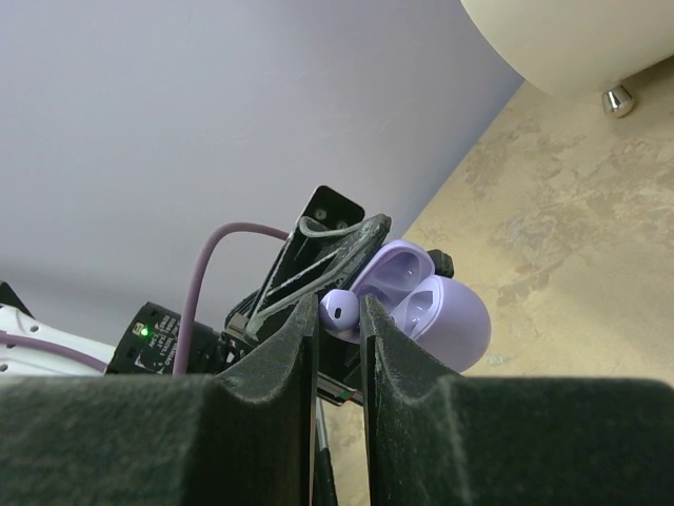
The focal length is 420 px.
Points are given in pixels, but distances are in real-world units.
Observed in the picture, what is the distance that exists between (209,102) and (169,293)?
324mm

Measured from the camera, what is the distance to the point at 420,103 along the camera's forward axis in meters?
0.642

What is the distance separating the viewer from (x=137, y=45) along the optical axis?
1.837 ft

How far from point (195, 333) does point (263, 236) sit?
0.443 meters

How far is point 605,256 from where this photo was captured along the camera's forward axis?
34.4 centimetres

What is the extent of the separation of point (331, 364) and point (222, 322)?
1.934 feet

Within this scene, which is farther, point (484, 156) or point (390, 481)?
point (484, 156)

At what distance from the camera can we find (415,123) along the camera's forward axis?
653mm

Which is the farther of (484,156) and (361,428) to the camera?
(484,156)

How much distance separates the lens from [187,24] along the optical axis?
0.559 meters

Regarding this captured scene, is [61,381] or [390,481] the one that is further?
[390,481]

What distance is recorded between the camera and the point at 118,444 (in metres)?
0.031

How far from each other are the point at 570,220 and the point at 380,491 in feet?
1.275

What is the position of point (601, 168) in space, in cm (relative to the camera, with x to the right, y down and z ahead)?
(25.1, -8.8, 39.9)

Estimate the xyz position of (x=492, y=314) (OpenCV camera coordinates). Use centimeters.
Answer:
(15.1, 5.7, 41.9)

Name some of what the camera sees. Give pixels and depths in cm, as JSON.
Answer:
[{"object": "lilac earbud", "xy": [338, 312], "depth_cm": 14.2}]

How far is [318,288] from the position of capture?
0.543 ft

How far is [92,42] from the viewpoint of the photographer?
0.551 metres
